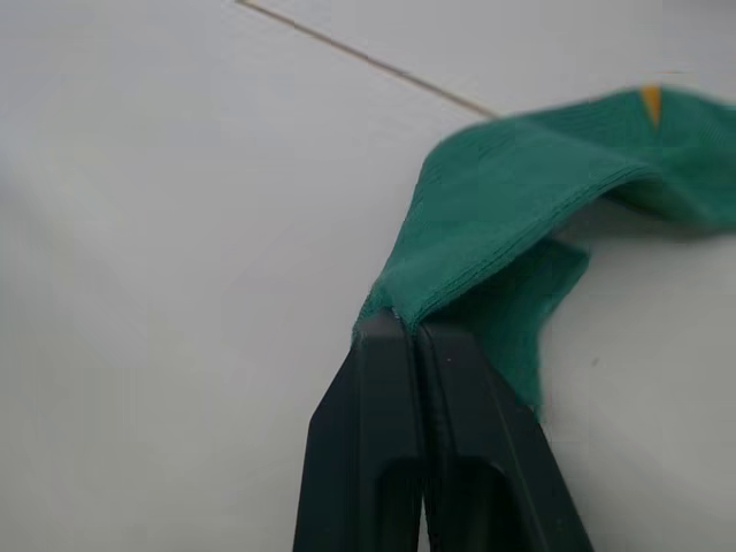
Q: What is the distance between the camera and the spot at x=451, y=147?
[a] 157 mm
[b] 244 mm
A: [a] 157 mm
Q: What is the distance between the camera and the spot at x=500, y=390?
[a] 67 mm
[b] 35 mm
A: [a] 67 mm
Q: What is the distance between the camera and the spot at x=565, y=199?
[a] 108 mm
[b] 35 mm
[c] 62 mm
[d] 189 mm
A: [a] 108 mm
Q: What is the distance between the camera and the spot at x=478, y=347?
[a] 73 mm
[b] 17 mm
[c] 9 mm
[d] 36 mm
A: [a] 73 mm
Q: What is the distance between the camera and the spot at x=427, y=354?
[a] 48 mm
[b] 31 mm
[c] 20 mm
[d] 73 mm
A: [d] 73 mm
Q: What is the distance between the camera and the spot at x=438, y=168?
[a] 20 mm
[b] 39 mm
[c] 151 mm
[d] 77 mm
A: [c] 151 mm
